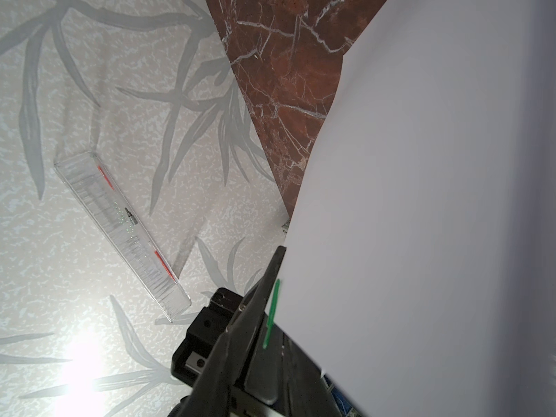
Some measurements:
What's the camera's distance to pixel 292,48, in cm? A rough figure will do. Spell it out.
thirty-six centimetres

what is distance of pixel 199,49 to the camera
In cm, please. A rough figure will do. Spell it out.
fifty-two centimetres

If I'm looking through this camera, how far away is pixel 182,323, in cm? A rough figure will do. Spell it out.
sixty-four centimetres

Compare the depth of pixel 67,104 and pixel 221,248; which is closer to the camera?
pixel 67,104

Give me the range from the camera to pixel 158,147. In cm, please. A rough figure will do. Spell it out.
fifty-one centimetres

